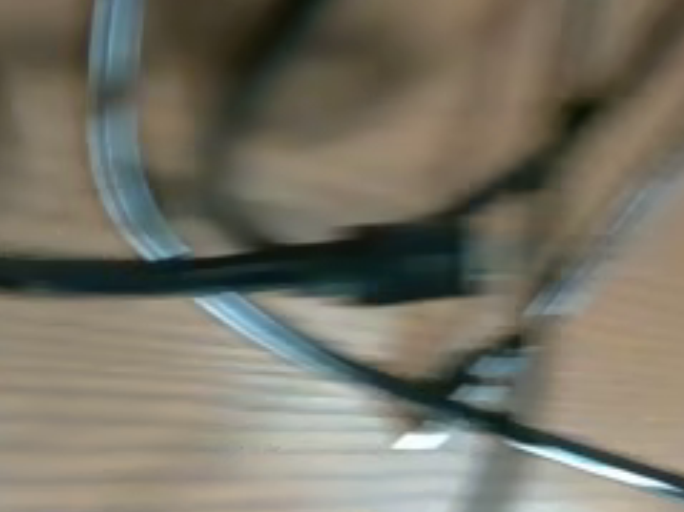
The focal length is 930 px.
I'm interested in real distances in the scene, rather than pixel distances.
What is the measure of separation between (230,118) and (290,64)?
11 mm

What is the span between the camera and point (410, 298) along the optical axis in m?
0.183

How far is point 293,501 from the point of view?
0.680ft

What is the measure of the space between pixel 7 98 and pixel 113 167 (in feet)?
0.063

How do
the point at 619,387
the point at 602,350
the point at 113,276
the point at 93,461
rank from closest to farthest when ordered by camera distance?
the point at 113,276 < the point at 93,461 < the point at 602,350 < the point at 619,387

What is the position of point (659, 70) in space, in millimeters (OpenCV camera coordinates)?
(62, -37, 197)

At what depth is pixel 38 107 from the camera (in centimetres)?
10.5

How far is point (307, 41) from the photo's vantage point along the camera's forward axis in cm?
12.8

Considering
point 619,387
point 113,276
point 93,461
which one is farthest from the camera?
point 619,387

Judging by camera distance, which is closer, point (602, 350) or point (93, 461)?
point (93, 461)

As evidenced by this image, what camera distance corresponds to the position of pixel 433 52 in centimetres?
14.7

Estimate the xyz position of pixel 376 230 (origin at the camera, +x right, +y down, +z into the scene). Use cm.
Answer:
(0.5, -0.5, 16.5)

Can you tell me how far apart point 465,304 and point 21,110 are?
120mm

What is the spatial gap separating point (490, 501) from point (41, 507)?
6.81 inches

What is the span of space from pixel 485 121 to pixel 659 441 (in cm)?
24.3

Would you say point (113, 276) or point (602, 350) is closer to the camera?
point (113, 276)

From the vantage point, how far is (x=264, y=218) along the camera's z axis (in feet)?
0.472

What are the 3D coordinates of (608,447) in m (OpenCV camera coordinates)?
(0.088, 0.065, 0.332)

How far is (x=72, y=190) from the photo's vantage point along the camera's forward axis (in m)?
0.115

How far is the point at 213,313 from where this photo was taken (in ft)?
0.489

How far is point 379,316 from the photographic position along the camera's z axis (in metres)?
0.183

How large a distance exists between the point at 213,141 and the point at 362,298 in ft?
0.187

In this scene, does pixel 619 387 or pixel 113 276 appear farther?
pixel 619 387
